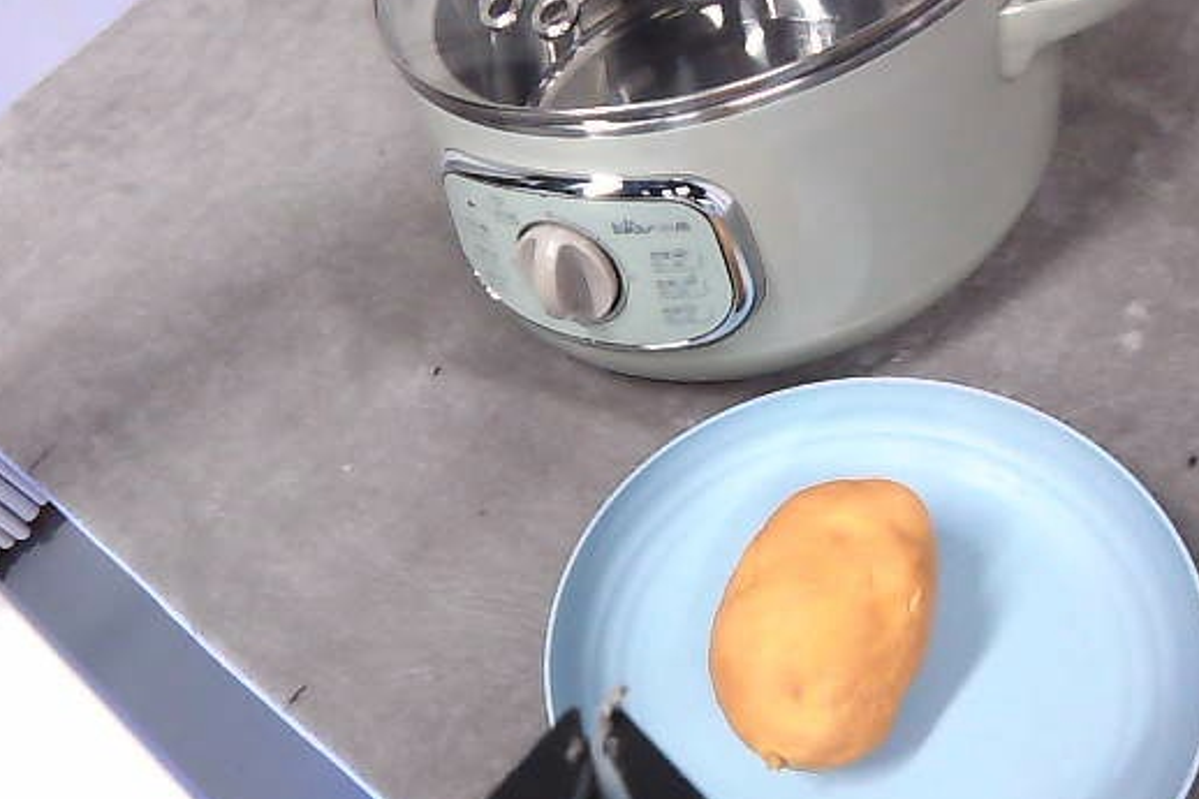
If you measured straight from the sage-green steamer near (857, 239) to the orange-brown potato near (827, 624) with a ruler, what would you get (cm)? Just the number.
13.7
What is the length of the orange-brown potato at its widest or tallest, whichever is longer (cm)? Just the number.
9.3
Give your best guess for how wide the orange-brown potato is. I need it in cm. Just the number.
6.0
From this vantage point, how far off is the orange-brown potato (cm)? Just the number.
29.3
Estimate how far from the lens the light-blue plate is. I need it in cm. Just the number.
30.9
